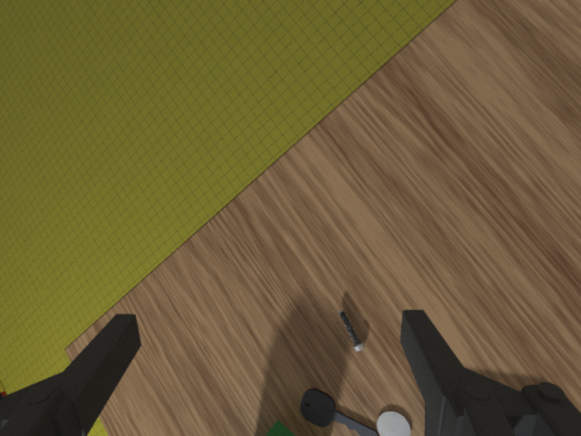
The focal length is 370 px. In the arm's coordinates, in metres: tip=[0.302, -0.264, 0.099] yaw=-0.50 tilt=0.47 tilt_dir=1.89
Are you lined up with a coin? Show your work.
Coin: at (393, 424)
Spot straight below the gripper: (363, 259)
Error right in the picture ≈ 0.019 m
Error up in the picture ≈ -0.114 m
Picture right, in the arm's axes = (cos(yaw), sin(yaw)) = (cos(-0.50), sin(-0.50)) = (0.878, -0.479)
Picture up, in the arm's axes = (-sin(yaw), cos(yaw)) = (0.479, 0.878)
Move = error right × picture right + error up × picture up = 0.019 × (0.878, -0.479) + (-0.114) × (0.479, 0.878) = (-0.038, -0.109) m
Target = tip + move = (0.302, -0.264) + (-0.038, -0.109) = (0.264, -0.373) m
Distance to move = √((-0.038)² + (-0.109)²) = 0.115 m
Lined up (within 0.02 m)? 0.115 ≥ 0.02, so no
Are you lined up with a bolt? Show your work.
Bolt: at (351, 331)
Spot straight below the gripper: (363, 259)
Error right in the picture ≈ -0.008 m
Error up in the picture ≈ -0.051 m
Picture right, in the arm's axes = (cos(yaw), sin(yaw)) = (cos(-0.50), sin(-0.50)) = (0.878, -0.479)
Picture up, in the arm's axes = (-sin(yaw), cos(yaw)) = (0.479, 0.878)
Move = error right × picture right + error up × picture up = -0.008 × (0.878, -0.479) + (-0.051) × (0.479, 0.878) = (-0.031, -0.041) m
Target = tip + move = (0.302, -0.264) + (-0.031, -0.041) = (0.271, -0.305) m
Distance to move = √((-0.031)² + (-0.041)²) = 0.051 m
Lined up (within 0.02 m)? 0.051 ≥ 0.02, so no
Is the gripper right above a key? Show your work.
Key: at (328, 412)
Spot straight below the gripper: (363, 259)
Error right in the picture ≈ -0.027 m
Error up in the picture ≈ -0.113 m
Picture right, in the arm's axes = (cos(yaw), sin(yaw)) = (cos(-0.50), sin(-0.50)) = (0.878, -0.479)
Picture up, in the arm's axes = (-sin(yaw), cos(yaw)) = (0.479, 0.878)
Move = error right × picture right + error up × picture up = -0.027 × (0.878, -0.479) + (-0.113) × (0.479, 0.878) = (-0.078, -0.086) m
Target = tip + move = (0.302, -0.264) + (-0.078, -0.086) = (0.224, -0.350) m
Distance to move = √((-0.078)² + (-0.086)²) = 0.116 m
Lined up (within 0.02 m)? 0.116 ≥ 0.02, so no
